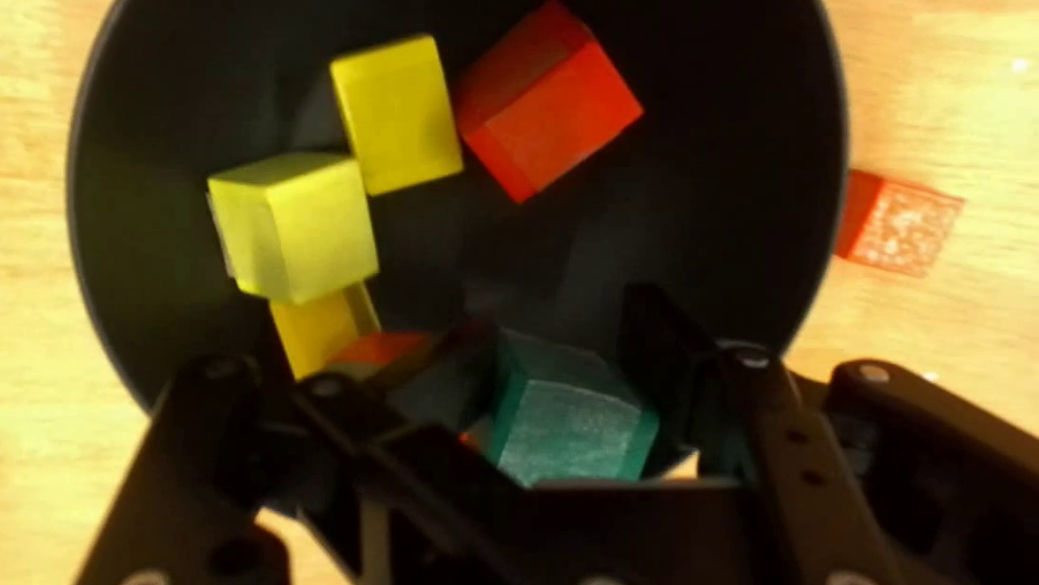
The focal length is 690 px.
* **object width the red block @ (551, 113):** 1.7 inches
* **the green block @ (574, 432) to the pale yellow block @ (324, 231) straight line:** 3.2 inches
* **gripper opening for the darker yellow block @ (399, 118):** 1.2 inches
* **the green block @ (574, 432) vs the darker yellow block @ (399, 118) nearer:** the green block
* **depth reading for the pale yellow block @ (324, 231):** 7.1 inches
